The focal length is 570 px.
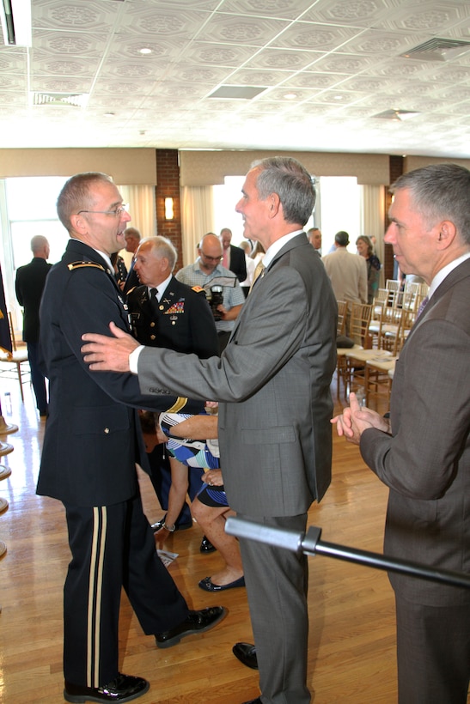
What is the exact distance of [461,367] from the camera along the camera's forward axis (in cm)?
113

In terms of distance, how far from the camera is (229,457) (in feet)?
5.78

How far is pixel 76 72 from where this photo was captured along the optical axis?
589 centimetres

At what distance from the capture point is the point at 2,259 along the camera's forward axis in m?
11.2

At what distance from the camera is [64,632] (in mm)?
2018

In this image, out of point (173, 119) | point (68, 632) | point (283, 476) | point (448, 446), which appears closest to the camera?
point (448, 446)

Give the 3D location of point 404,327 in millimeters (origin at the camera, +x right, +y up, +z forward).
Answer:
(2078, 301, 7043)

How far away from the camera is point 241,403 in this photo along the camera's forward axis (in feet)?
5.65

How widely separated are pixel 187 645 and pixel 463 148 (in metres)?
12.5

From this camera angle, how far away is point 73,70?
5832mm

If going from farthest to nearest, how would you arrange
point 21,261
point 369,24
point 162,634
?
1. point 21,261
2. point 369,24
3. point 162,634

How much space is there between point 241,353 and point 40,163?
9892 millimetres

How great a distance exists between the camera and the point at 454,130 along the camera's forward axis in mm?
10156

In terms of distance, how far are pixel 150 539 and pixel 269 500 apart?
79cm

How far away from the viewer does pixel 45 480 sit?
1.99 metres

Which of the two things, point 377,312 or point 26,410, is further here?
point 377,312

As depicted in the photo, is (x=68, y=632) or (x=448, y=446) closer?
(x=448, y=446)

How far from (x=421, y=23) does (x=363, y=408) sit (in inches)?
182

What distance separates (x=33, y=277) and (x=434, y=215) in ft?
18.4

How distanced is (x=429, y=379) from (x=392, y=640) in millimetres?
1671

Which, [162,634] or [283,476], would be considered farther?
[162,634]

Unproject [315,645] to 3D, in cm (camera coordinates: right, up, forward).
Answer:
(33, -120, 234)

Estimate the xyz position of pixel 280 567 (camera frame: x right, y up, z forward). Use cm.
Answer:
(14, -66, 175)
